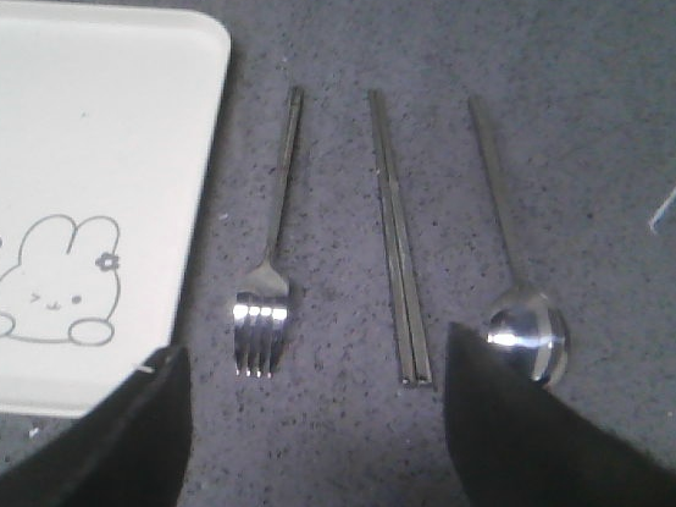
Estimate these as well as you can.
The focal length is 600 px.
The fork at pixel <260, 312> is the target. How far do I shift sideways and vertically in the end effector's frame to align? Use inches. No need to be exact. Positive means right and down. -1, 3
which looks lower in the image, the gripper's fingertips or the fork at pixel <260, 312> the gripper's fingertips
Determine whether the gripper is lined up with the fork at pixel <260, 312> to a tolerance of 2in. nope
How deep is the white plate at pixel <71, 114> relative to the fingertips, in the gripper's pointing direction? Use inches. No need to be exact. 10
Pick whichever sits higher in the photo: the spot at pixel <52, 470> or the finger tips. the finger tips
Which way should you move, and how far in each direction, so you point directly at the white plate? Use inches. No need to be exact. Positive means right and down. -6, 0
